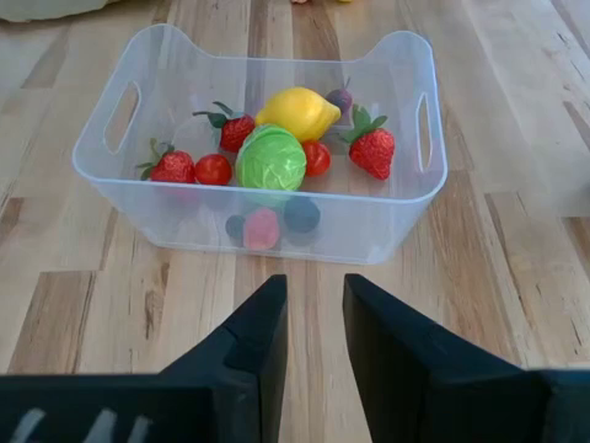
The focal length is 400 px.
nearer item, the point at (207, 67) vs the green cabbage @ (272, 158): green cabbage @ (272, 158)
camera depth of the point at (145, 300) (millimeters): 250
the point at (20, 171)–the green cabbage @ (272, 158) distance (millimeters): 211
